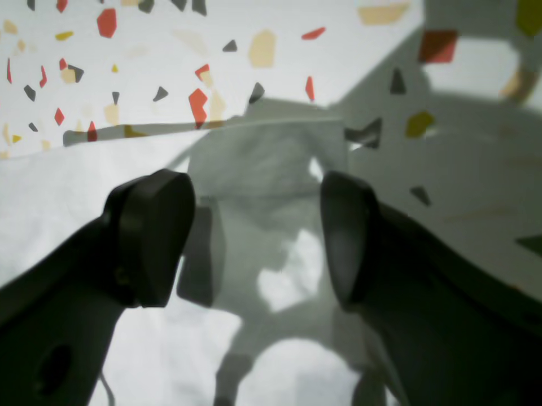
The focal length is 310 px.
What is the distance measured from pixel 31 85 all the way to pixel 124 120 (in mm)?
76

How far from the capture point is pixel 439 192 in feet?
0.34

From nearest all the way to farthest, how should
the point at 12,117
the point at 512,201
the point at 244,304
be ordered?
the point at 512,201
the point at 244,304
the point at 12,117

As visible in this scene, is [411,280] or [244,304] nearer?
[411,280]

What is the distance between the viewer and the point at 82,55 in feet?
0.50

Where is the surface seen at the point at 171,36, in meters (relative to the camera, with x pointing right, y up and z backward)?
(-0.043, 0.072, -0.130)

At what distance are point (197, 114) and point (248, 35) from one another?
0.124 feet

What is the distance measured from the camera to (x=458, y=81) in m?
0.10

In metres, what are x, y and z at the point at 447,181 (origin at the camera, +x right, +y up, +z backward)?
(0.055, 0.007, -0.101)

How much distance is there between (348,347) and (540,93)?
0.313ft

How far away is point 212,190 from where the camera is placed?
13.3 centimetres

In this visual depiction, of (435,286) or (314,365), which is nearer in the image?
(435,286)

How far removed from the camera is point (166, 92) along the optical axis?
0.450 ft

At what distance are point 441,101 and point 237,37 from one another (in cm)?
7.6

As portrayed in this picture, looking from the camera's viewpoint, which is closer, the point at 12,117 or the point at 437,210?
the point at 437,210

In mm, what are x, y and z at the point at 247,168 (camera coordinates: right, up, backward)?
(-10, 14, -128)

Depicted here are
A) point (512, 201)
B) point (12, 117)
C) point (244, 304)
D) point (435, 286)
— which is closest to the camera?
point (435, 286)

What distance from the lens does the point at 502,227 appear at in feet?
0.32

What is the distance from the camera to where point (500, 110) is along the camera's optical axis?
0.09 m

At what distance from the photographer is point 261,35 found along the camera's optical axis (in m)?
0.12

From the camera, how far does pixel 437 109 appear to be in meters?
0.10

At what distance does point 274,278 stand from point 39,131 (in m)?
0.17

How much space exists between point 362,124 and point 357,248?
47 millimetres
